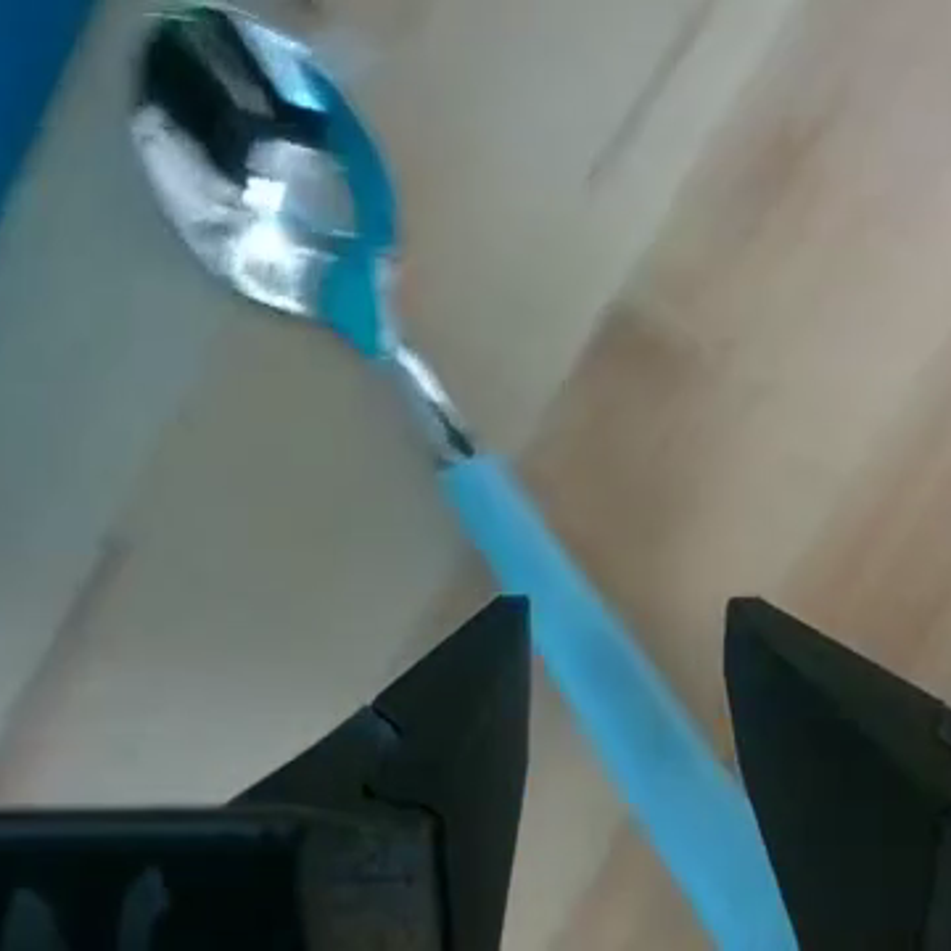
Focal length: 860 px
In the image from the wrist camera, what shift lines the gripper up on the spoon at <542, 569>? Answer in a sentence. Relative to where the gripper currently aims, the spoon at <542, 569> lies 1.1 cm left and 0.3 cm up.
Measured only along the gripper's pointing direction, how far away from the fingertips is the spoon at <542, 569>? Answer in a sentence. The approach-axis offset between the TCP and the spoon at <542, 569> is 1.3 cm.
